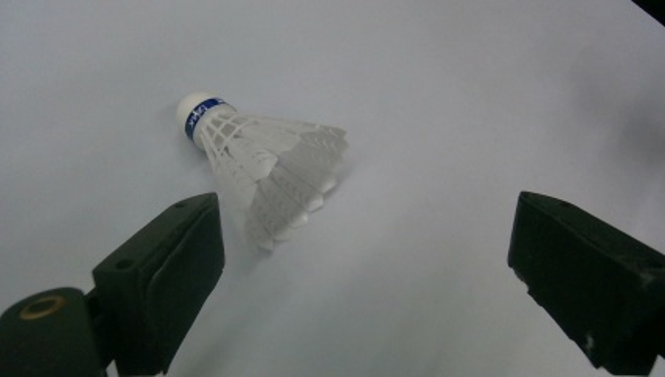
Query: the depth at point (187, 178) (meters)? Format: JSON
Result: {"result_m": 0.167}
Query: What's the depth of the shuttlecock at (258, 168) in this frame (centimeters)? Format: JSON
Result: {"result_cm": 12.2}
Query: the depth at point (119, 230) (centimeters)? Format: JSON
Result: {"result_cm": 15.1}
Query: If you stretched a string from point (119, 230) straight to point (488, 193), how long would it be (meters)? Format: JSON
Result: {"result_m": 0.204}
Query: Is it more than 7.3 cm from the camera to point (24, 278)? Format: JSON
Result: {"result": true}
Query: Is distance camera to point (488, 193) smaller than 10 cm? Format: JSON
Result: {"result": false}
